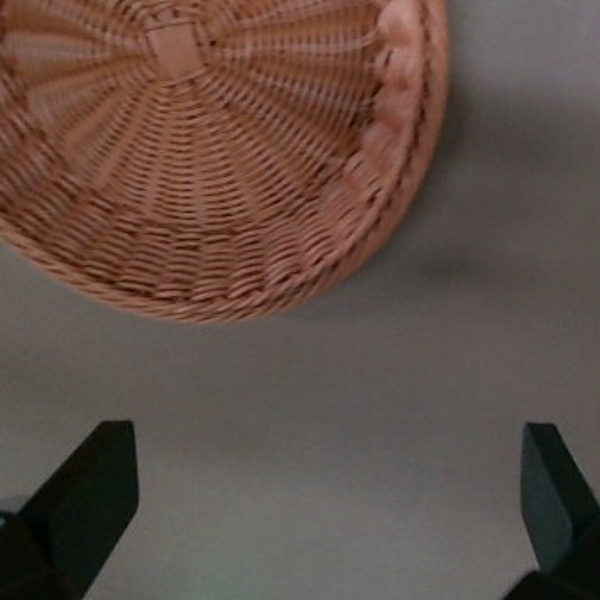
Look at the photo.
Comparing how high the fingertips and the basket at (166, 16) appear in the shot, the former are lower.
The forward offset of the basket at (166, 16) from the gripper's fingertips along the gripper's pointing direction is 220 millimeters.
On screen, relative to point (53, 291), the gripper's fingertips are lower.
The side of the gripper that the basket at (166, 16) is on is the left.
